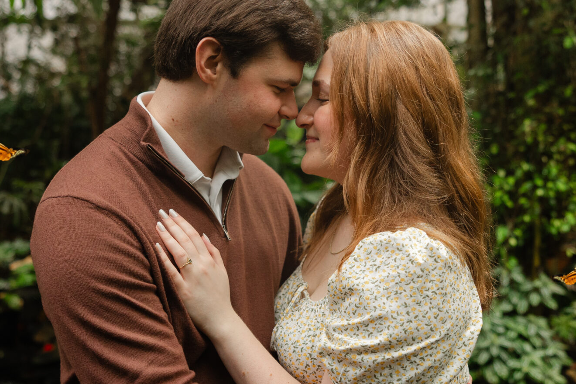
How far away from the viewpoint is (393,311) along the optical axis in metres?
1.11

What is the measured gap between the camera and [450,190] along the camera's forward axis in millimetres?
1308

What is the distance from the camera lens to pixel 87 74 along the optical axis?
6.17 meters

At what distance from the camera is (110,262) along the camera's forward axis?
110 cm

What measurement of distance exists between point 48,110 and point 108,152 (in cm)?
530

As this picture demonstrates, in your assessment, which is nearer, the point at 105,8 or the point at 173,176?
the point at 173,176

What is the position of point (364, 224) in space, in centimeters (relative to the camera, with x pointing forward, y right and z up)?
(125, 13, -6)

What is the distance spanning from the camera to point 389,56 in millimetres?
1295

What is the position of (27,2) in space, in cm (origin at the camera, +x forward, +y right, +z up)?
(649, -232, 168)

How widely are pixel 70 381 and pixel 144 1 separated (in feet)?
18.2

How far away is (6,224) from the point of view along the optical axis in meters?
5.88

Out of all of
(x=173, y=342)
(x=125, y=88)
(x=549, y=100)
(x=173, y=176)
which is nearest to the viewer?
(x=173, y=342)

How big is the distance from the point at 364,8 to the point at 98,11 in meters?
1.68

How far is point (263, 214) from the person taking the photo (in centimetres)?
158

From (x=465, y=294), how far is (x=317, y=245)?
39 centimetres

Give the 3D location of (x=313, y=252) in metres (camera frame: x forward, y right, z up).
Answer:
(1.51, 0.05, -0.13)

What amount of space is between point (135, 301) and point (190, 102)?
0.44 meters

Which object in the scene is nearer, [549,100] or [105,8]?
[549,100]

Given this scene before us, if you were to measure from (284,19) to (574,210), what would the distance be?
323cm

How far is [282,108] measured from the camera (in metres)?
1.42

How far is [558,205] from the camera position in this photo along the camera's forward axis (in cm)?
417

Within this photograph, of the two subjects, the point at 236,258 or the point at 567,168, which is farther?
the point at 567,168

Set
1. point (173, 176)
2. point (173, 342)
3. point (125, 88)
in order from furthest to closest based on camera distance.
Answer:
point (125, 88), point (173, 176), point (173, 342)
